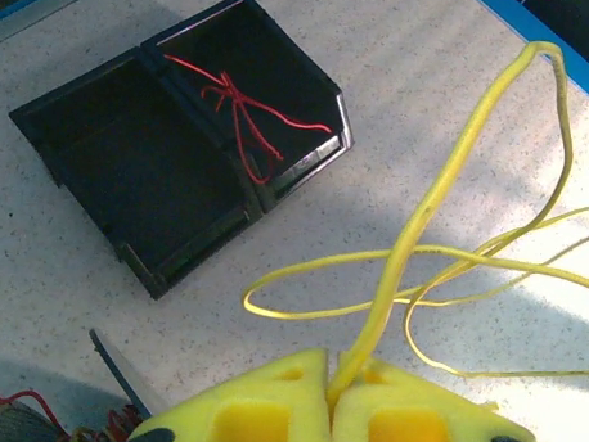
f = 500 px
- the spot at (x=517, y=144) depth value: 58.4 cm.
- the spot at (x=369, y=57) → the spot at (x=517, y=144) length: 20.7 cm.
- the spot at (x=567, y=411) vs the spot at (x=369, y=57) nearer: The spot at (x=567, y=411).
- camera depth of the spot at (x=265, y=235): 48.7 cm.
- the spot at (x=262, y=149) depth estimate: 48.3 cm.
